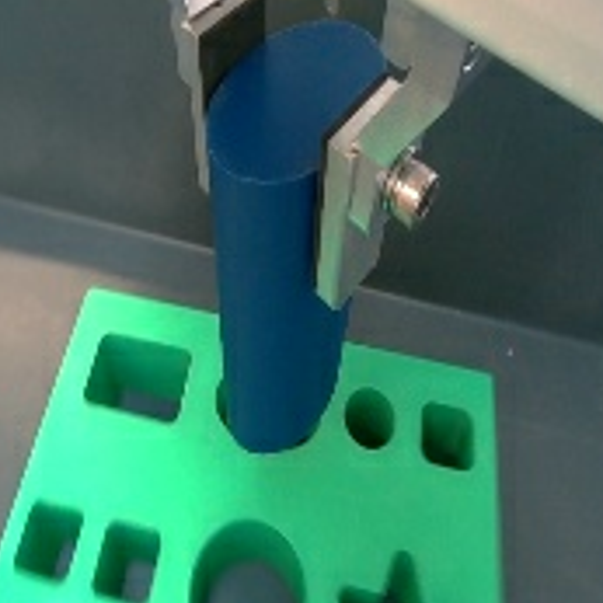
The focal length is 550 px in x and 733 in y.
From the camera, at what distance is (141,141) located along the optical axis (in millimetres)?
357

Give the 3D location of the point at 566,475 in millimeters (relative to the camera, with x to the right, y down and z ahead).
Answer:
(156, 78, 332)

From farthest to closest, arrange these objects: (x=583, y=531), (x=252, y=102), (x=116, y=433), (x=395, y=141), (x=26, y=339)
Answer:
(x=26, y=339)
(x=583, y=531)
(x=116, y=433)
(x=252, y=102)
(x=395, y=141)

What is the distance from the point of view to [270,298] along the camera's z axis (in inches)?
5.39

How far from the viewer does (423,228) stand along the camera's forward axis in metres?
0.354

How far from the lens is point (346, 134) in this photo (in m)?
0.111

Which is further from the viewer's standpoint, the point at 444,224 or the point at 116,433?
the point at 444,224

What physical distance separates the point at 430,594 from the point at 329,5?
231 mm

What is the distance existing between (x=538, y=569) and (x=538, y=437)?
0.205 ft

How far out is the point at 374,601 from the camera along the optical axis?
0.251 m

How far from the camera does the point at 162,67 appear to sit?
33.0cm

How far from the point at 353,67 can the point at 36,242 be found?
12.64 inches

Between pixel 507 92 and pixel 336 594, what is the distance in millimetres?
215

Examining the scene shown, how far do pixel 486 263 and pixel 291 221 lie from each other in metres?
0.265

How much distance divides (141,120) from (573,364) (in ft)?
1.003

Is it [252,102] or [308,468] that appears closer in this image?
[252,102]

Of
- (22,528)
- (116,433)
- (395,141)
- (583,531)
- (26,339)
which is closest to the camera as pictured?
(395,141)

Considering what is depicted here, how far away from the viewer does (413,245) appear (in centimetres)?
36.2

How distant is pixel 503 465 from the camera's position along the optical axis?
332 mm

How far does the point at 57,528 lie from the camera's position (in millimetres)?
267

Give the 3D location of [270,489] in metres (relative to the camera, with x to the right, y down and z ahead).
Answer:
(-0.016, 0.069, 0.262)

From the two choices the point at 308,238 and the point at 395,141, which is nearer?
the point at 395,141

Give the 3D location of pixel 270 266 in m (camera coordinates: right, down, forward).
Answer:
(-0.008, -0.006, 0.130)
